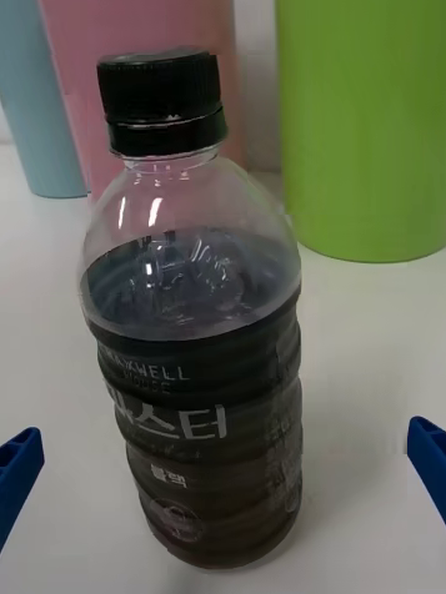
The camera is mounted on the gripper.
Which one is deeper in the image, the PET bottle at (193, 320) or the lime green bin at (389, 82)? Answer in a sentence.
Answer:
Of the lime green bin at (389, 82) and the PET bottle at (193, 320), the more distant from the viewpoint is the lime green bin.
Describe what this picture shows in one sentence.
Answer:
A clear plastic bottle of dark liquid with a black cap stands on a white surface between two blue gripper tips, with light blue, pink and green objects behind it.
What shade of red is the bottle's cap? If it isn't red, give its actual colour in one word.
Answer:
Black
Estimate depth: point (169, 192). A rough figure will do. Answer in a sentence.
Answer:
The distance from the camera to point (169, 192) is 13 cm.
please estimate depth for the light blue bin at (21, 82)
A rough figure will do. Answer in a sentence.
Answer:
The camera depth at the light blue bin at (21, 82) is 50 cm.
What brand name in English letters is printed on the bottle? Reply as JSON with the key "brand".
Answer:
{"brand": "Maxwell House"}
